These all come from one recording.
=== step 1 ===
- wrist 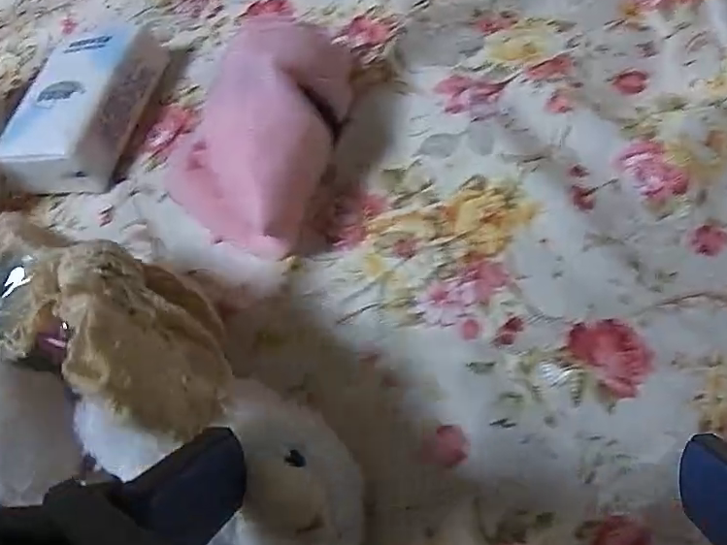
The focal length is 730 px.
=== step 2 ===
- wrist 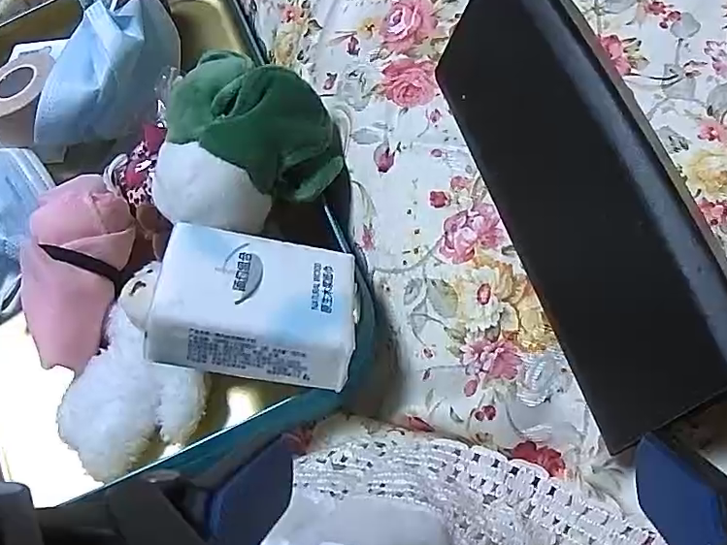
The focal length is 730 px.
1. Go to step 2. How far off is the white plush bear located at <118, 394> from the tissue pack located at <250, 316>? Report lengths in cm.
8.7 cm or so.
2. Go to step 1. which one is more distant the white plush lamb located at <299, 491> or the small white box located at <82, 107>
Farther: the small white box
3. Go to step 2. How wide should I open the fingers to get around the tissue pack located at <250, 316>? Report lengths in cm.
About 7.1 cm across.
